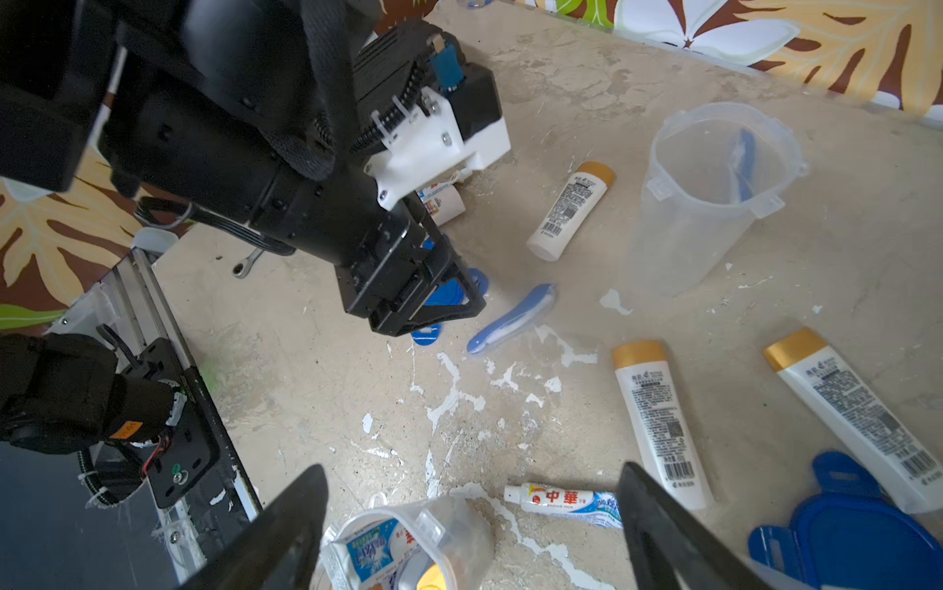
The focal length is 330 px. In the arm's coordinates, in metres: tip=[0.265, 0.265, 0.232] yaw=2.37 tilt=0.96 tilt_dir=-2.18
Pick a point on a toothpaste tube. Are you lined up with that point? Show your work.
Toothpaste tube: at (591, 507)
Going straight down, the gripper lands at: (527, 480)
Offset right in the image ~ 0.049 m
Offset up in the image ~ -0.017 m
Image right, in the arm's axes = (cos(yaw), sin(yaw)) = (cos(2.37), sin(2.37)) = (-0.717, 0.697)
Image up, in the arm's axes = (-sin(yaw), cos(yaw)) = (-0.697, -0.717)
Move = offset right * image right + offset up * image up = 0.049 * (-0.717, 0.697) + (-0.017) * (-0.697, -0.717) = (-0.023, 0.046) m
New position = tip + move = (0.265, 0.265) + (-0.023, 0.046) = (0.242, 0.311) m
Distance to move = sqrt((-0.023)**2 + 0.046**2) = 0.051 m
Lined up (within 0.02 m)? 0.051 >= 0.02, so no
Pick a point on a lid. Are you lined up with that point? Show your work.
Lid: at (849, 542)
Going straight down, the gripper lands at: (527, 480)
Offset right in the image ~ 0.214 m
Offset up in the image ~ -0.032 m
Image right, in the arm's axes = (cos(yaw), sin(yaw)) = (cos(2.37), sin(2.37)) = (-0.717, 0.697)
Image up, in the arm's axes = (-sin(yaw), cos(yaw)) = (-0.697, -0.717)
Move = offset right * image right + offset up * image up = 0.214 * (-0.717, 0.697) + (-0.032) * (-0.697, -0.717) = (-0.131, 0.172) m
New position = tip + move = (0.265, 0.265) + (-0.131, 0.172) = (0.134, 0.437) m
Distance to move = sqrt((-0.131)**2 + 0.172**2) = 0.216 m
Lined up (within 0.02 m)? 0.216 >= 0.02, so no
